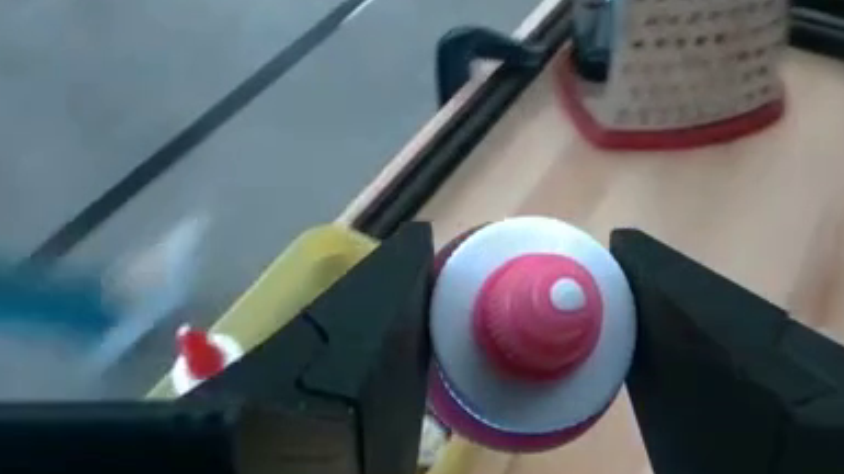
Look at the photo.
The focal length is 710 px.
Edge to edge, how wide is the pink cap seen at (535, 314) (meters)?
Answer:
0.015 m
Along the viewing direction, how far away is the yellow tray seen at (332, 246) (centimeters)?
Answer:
37.0 cm
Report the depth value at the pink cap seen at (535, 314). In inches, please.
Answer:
3.2 in
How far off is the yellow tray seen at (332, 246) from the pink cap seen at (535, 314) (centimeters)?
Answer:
30.0 cm
